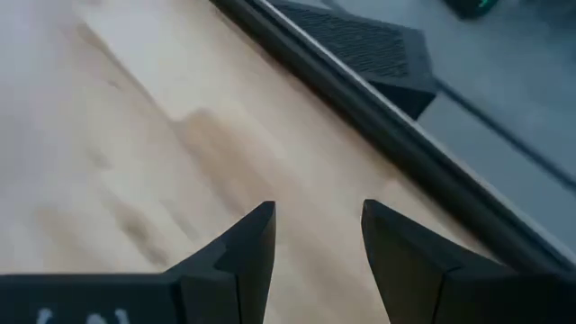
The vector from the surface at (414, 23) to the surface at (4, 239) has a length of 220.3 centimetres.
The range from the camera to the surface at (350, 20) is 76.9 centimetres.
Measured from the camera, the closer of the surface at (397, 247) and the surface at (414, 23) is the surface at (397, 247).
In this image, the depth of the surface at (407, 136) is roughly 20.2 centimetres.
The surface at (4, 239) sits 14.0 centimetres from the camera.
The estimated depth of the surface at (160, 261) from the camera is 14.7 centimetres.
